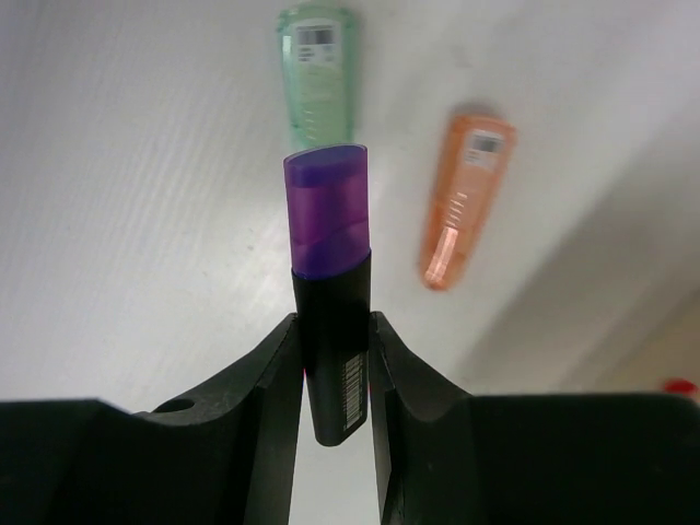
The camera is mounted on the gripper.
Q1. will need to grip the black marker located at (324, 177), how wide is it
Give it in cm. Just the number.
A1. 2.2

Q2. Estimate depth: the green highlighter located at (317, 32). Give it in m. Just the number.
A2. 0.155

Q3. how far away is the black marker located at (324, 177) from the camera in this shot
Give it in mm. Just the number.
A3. 110

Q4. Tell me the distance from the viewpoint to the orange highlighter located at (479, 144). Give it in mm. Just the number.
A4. 183

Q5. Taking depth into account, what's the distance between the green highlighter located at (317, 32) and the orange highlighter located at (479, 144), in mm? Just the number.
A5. 79

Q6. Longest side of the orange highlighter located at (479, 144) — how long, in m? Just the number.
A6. 0.084

